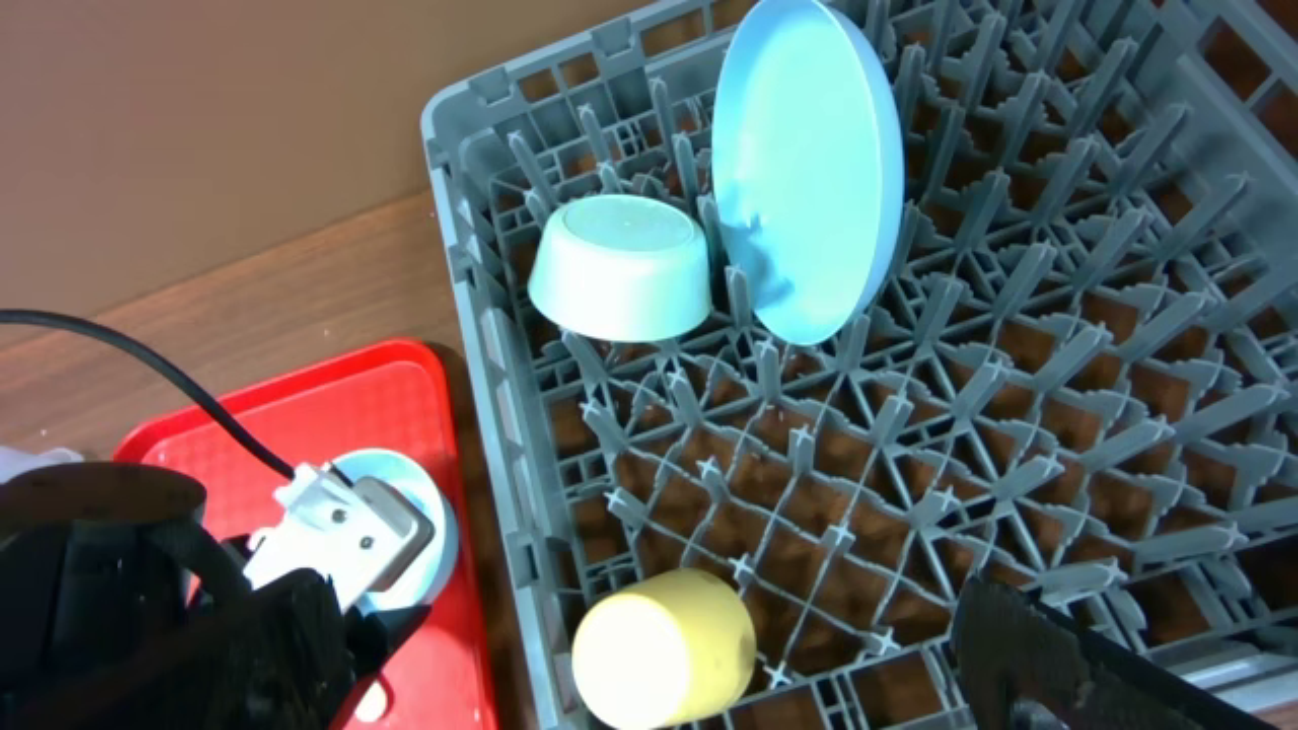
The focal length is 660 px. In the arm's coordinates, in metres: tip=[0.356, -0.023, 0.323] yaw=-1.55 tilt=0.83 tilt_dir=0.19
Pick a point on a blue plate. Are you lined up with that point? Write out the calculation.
Blue plate: pixel (808, 169)
Where the gripper would land if it went straight down: (735, 623)
Error right in the image: about 0.055 m
Error up in the image: about 0.241 m
Image right, in the arm's axes = (cos(yaw), sin(yaw)) = (cos(-1.55), sin(-1.55)) = (0.021, -1.000)
Image up, in the arm's axes = (-sin(yaw), cos(yaw)) = (1.000, 0.021)
Move = error right * image right + error up * image up = 0.055 * (0.021, -1.000) + 0.241 * (1.000, 0.021) = (0.242, -0.050) m
Target = tip + move = (0.356, -0.023) + (0.242, -0.050) = (0.598, -0.073) m
Length of the move = sqrt(0.242^2 + (-0.050)^2) = 0.247 m
Lined up (within 0.02 m)? 0.247 >= 0.02, so no
